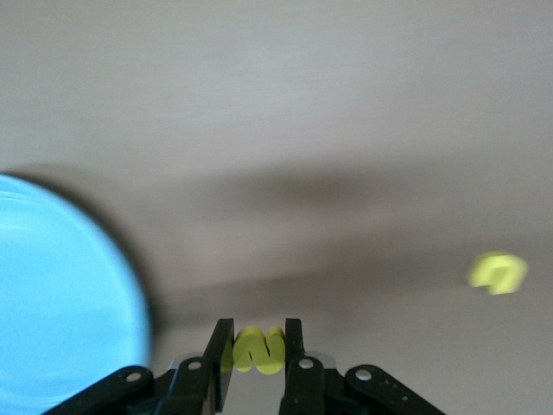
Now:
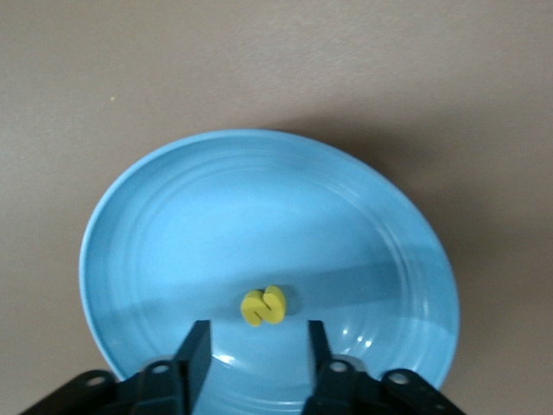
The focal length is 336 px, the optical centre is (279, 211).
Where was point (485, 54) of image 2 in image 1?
[161, 134]
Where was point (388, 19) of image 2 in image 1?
[96, 105]
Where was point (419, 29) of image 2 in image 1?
[117, 114]
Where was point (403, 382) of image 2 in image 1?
on the gripper
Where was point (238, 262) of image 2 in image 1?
[1, 275]
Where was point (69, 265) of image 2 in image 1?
out of view
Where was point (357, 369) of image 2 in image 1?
on the gripper
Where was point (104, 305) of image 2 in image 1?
out of view
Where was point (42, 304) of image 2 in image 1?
out of view
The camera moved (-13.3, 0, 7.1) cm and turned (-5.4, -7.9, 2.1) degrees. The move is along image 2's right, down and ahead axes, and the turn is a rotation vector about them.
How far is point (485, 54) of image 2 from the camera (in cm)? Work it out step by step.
Match in image 1: (161, 134)
Lens distortion: small
With the camera's turn undone = (161, 134) rotated by (5.4, 7.9, -2.1) degrees = (205, 107)
Disparity in x = 205 - 485 = -280 px
Pixels from centre = 205 - 279 = -74 px
Depth = (focal length × move right - pixels from centre × move ahead) / disparity = (336 × (-13.3) - (-74) × 7.1) / (-280) = (-4468.8 - (-525.4)) / (-280) = -3943.4 / (-280) = 14.1 cm
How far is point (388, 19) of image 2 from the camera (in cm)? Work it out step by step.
Match in image 1: (96, 105)
Lens distortion: small
With the camera's turn undone = (96, 105) rotated by (5.4, 7.9, -2.1) degrees = (143, 83)
Disparity in x = 143 - 388 = -245 px
Pixels from centre = 143 - 279 = -136 px
Depth = (focal length × move right - pixels from centre × move ahead) / disparity = (336 × (-13.3) - (-136) × 7.1) / (-245) = (-4468.8 - (-965.6)) / (-245) = -3503.2 / (-245) = 14.3 cm
